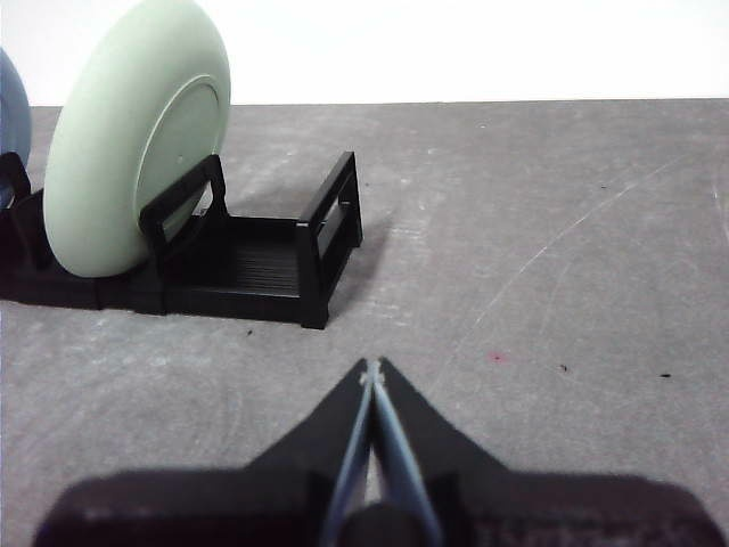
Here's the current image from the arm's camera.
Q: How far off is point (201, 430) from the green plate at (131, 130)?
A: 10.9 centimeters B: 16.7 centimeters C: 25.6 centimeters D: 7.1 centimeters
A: B
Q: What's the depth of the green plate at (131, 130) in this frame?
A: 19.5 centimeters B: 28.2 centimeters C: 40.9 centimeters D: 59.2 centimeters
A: B
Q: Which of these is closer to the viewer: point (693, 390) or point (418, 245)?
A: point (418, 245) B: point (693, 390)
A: B
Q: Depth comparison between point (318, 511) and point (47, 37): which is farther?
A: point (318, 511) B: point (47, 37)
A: B
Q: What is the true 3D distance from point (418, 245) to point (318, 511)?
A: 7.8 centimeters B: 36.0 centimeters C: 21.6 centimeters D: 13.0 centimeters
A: B
